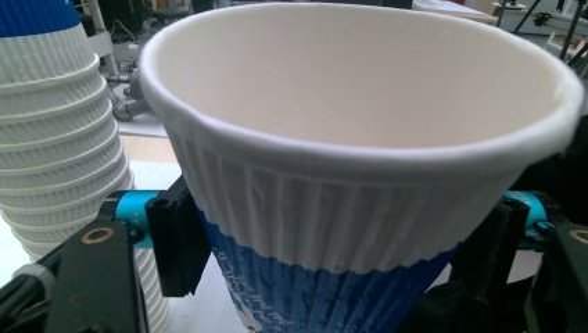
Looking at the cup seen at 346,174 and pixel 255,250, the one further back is pixel 255,250.
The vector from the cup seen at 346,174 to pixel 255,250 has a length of 0.031 m.
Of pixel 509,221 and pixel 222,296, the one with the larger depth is pixel 222,296.
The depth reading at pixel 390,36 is 0.111 m.
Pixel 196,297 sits 0.340 m from the camera.
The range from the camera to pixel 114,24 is 3.112 m.
